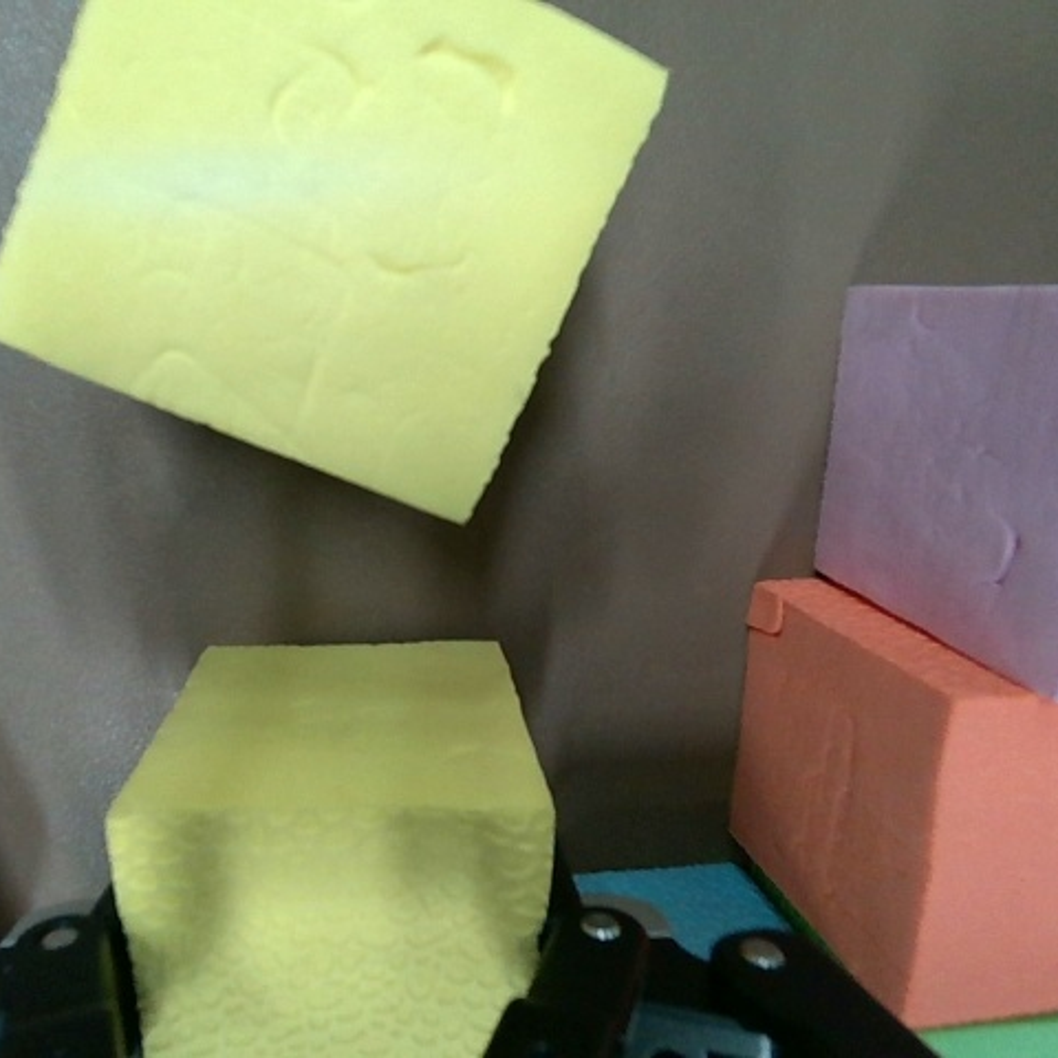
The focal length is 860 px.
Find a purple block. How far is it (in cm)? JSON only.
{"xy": [964, 519], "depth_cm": 13.9}
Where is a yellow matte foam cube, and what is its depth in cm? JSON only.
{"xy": [331, 825], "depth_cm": 11.2}
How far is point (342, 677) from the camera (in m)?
0.153
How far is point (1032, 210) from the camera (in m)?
0.168
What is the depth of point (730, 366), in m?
0.169
